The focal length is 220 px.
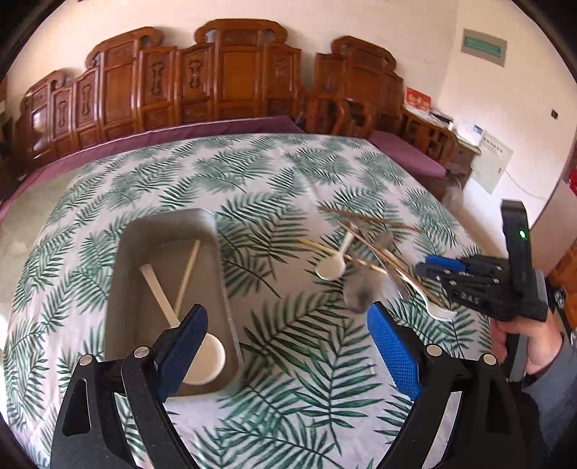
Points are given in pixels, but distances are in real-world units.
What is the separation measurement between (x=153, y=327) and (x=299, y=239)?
0.22 meters

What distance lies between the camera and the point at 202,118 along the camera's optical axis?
1008 mm

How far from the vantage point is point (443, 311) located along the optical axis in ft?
0.82

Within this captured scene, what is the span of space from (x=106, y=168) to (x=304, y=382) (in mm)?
645

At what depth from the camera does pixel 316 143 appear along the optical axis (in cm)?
60.6

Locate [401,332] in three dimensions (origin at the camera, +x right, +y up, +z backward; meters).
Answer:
(0.050, -0.038, -0.083)

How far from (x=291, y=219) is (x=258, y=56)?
3.801 ft

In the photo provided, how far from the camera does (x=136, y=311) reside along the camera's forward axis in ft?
0.66

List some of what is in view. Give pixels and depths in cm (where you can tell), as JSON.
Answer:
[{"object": "tray", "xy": [162, 231], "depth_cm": 25.7}, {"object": "pale chopstick", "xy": [188, 274], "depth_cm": 24.8}, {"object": "cream spoon", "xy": [201, 356]}]

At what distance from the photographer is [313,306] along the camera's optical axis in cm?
24.6

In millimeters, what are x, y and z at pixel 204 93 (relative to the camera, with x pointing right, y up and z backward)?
(-452, 823, -933)

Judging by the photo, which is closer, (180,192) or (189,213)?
(189,213)

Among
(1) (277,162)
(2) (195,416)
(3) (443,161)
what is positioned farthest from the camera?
(3) (443,161)

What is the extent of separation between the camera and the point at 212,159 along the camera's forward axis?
1.521ft

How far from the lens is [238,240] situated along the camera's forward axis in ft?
0.99

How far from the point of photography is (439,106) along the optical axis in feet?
4.40

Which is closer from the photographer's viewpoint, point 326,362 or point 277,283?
point 326,362

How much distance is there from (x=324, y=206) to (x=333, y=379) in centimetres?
28.0
